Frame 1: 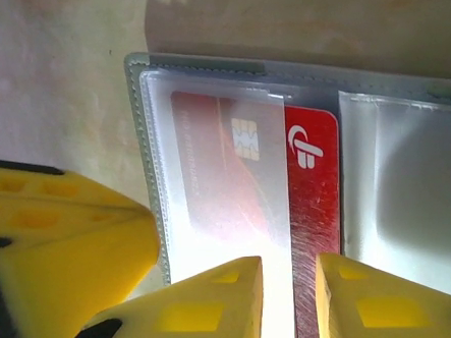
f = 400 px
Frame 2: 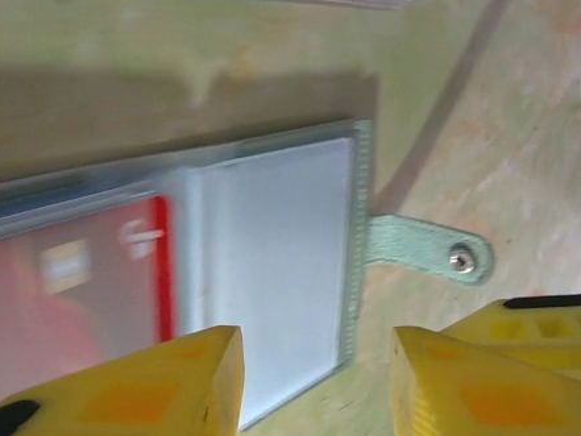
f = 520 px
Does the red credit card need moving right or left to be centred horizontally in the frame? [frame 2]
Right
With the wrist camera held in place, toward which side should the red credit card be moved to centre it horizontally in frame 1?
Left
